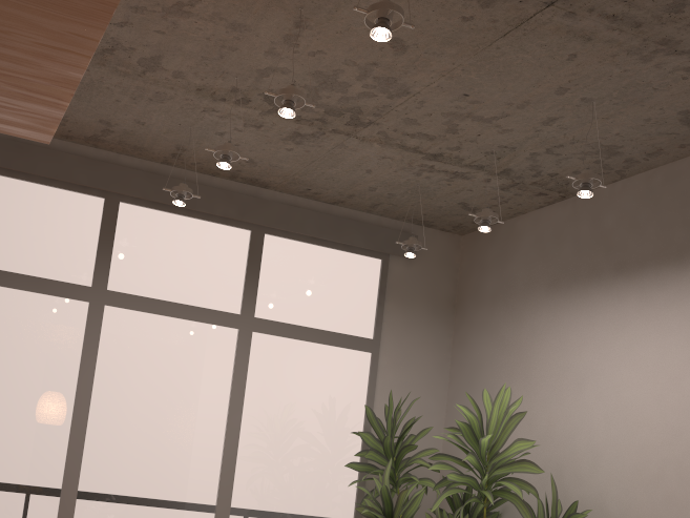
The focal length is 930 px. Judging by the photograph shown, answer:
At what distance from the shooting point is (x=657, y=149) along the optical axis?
5164 mm

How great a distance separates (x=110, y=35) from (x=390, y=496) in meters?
3.05

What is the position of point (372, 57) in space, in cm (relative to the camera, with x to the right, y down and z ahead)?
(12, -92, 442)

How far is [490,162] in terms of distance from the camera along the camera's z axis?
5.59 meters

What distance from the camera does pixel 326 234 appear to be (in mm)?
6586

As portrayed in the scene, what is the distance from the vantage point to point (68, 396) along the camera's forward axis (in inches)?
223

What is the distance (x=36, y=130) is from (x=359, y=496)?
151 inches

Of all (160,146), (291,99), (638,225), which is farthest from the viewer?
(160,146)

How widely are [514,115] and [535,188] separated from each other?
114cm

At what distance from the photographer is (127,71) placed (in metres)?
4.82

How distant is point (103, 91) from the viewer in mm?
5101

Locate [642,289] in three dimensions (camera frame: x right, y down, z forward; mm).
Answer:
(1641, 177, 5296)

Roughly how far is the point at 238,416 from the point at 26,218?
6.15 ft

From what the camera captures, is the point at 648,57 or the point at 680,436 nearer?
the point at 648,57

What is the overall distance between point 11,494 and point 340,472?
7.31 feet

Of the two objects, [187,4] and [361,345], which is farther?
[361,345]

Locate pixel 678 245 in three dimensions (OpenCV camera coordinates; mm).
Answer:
(1770, -63, 5125)

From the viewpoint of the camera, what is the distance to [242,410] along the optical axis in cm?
613

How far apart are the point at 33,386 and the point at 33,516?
0.80m

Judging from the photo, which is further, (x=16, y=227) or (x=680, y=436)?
(x=16, y=227)

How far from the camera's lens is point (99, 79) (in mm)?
4943

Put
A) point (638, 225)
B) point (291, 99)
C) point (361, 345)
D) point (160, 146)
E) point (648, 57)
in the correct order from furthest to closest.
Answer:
point (361, 345) → point (160, 146) → point (638, 225) → point (648, 57) → point (291, 99)

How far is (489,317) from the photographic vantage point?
6578mm
